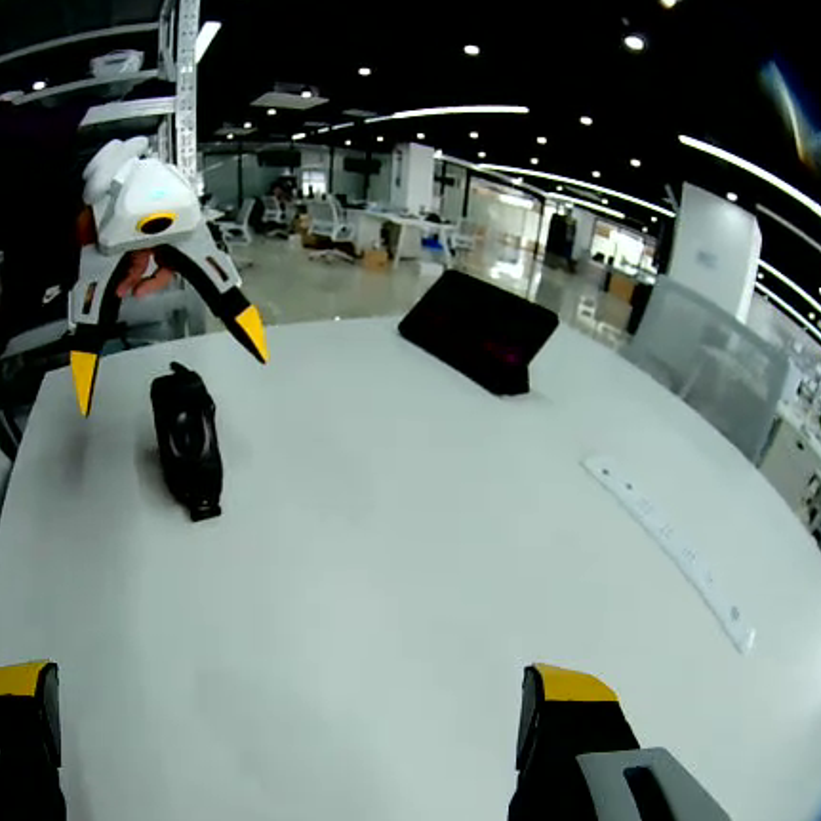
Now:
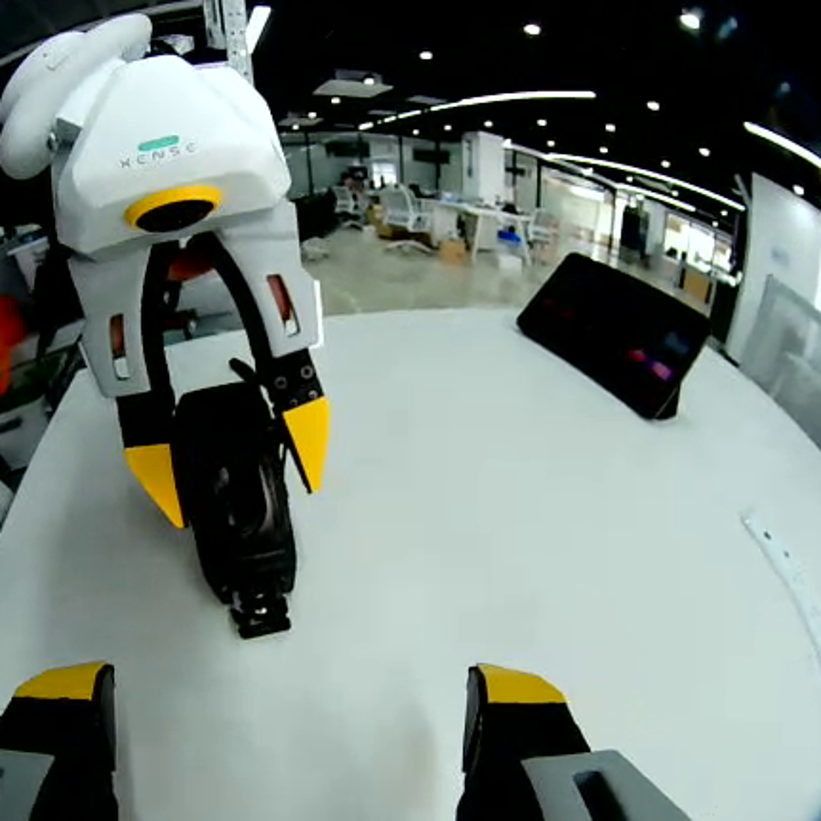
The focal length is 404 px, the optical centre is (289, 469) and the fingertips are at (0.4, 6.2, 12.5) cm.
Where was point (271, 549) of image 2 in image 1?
[210, 462]
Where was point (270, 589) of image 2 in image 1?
[212, 491]
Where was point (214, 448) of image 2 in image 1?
[175, 398]
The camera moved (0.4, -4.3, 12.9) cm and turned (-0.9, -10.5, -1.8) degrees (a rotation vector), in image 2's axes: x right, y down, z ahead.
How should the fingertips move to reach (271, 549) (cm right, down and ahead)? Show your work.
Same point in image 1: (210, 462)
Lens distortion: small
Corrected for the turn = (210, 462) rotated by (0.9, 10.5, 1.8) degrees = (285, 455)
Shift in y = 455 - 549 = -94 px
Pixels from centre = 455 - 469 = -14 px
Depth = (focal length · move down - pixels from centre · move ahead) / shift = (404 · (-4.3) - (-14) · 12.9) / (-94) = (-1737.2 - (-180.6)) / (-94) = -1556.6 / (-94) = 16.6 cm
Right of the camera = (x - centre x) · depth / focal length = (271 - 289) · 16.6 / 404 = -0.7 cm
Down from the camera = (y - centre y) · depth / focal length = (549 - 469) · 16.6 / 404 = 3.3 cm
From the fingertips = (right, down, depth) - fingertips = (-0.7, 3.3, 16.6) - (0.4, 6.2, 12.5) = (-1.1, -2.9, 4.1) cm
Between the fingers? no
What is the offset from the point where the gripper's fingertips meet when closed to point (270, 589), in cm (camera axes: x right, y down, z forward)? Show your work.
Same point in image 1: (212, 491)
Lens distortion: small
Corrected for the turn = (212, 491) rotated by (0.9, 10.5, 1.8) degrees = (286, 483)
Shift in y = 483 - 589 = -106 px
Pixels from centre = 483 - 469 = 14 px
Depth = (focal length · move down - pixels from centre · move ahead) / shift = (404 · (-4.3) - 14 · 12.9) / (-106) = (-1737.2 - 180.6) / (-106) = -1917.8 / (-106) = 18.1 cm
Right of the camera = (x - centre x) · depth / focal length = (270 - 289) · 18.1 / 404 = -0.9 cm
Down from the camera = (y - centre y) · depth / focal length = (589 - 469) · 18.1 / 404 = 5.4 cm
From the fingertips = (right, down, depth) - fingertips = (-0.9, 5.4, 18.1) - (0.4, 6.2, 12.5) = (-1.3, -0.8, 5.6) cm
Between the fingers? no
